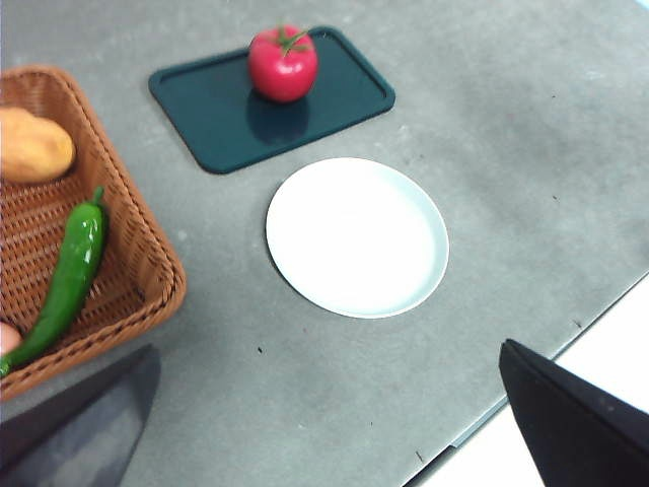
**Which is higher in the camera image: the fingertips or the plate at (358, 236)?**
The plate at (358, 236).

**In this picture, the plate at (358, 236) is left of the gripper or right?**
Right.

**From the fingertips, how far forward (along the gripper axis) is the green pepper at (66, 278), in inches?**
9.0 in.

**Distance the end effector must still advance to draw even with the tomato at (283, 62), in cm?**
43.1 cm.

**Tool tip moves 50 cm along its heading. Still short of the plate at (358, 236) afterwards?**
No.

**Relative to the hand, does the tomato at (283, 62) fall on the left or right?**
Left.

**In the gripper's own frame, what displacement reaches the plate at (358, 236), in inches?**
1.0 in right, 3.5 in down, 13.5 in forward.

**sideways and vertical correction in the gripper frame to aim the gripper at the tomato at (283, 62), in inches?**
2.1 in left, 3.2 in up.

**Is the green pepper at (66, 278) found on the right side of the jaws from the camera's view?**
No.

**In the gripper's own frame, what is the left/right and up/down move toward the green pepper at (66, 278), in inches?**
8.3 in left, 3.2 in down.

